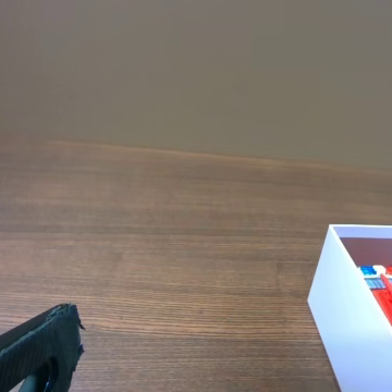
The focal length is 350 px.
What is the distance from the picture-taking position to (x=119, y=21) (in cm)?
53.4

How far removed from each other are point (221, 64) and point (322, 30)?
162 mm

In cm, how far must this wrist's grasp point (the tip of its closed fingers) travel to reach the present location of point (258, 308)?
24.1

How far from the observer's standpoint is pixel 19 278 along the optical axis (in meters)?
0.350

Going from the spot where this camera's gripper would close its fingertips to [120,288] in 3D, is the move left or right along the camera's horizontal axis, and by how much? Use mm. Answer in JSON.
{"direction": "left", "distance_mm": 82}

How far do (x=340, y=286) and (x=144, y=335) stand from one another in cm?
16.2

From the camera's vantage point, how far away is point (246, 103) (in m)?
0.578

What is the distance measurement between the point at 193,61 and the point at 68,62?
190 millimetres

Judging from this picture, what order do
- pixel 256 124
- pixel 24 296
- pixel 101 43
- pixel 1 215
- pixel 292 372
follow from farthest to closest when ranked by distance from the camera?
pixel 256 124 → pixel 101 43 → pixel 1 215 → pixel 24 296 → pixel 292 372

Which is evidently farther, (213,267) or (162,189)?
(162,189)

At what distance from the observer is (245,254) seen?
0.387 metres

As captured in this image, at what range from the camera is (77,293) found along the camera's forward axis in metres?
0.334

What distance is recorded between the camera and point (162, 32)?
1.755 ft

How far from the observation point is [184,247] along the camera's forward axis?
394 millimetres

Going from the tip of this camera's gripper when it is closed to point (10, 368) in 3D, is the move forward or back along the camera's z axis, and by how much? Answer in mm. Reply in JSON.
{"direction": "back", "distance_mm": 18}

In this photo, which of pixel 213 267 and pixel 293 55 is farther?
pixel 293 55

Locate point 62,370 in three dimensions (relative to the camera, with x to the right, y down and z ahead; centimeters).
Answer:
(-3.3, 4.4, 9.3)

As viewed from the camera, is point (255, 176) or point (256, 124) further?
point (256, 124)

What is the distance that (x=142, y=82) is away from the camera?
57.5 centimetres

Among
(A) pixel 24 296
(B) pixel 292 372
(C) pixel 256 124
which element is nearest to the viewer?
(B) pixel 292 372

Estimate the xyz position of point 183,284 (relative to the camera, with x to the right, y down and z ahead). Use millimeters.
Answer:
(-11, 85, 346)

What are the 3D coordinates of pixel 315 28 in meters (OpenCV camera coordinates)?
(0.179, -0.252, 0.510)

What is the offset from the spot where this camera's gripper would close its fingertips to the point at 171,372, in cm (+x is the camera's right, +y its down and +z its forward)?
(-3.1, 9.7, 17.2)

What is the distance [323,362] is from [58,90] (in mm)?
544

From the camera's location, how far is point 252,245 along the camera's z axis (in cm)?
40.2

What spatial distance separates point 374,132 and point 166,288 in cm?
46.0

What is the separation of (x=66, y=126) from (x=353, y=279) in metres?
0.534
